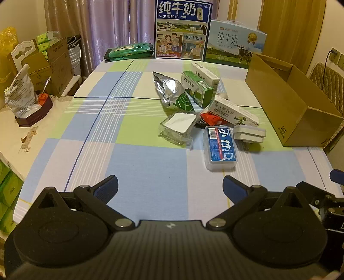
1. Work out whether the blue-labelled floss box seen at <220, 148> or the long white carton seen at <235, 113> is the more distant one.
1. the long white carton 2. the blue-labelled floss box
1.
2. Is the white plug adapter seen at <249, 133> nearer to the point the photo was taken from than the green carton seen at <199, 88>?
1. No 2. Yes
2.
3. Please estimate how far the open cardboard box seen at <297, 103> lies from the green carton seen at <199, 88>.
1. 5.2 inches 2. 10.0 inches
2.
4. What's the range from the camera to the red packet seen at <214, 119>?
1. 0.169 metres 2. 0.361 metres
2.
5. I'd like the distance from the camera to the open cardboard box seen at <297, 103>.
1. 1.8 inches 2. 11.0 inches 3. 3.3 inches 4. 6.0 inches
2.
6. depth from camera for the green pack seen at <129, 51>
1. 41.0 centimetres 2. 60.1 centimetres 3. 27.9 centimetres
2.
